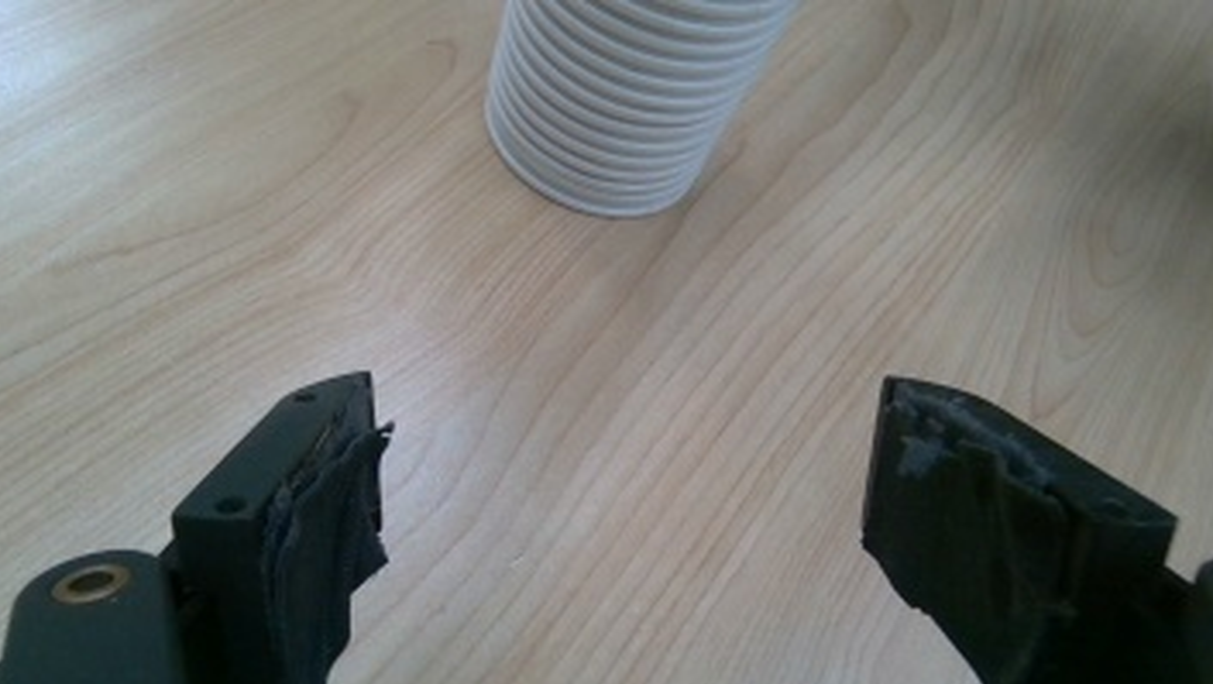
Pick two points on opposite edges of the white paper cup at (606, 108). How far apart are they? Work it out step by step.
Real span ≈ 7.1 cm
Edges: (486, 108), (733, 108)
Span in pixels = 733 - 486 = 247 px
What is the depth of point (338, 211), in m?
0.21
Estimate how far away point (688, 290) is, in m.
0.22
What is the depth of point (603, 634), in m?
0.17
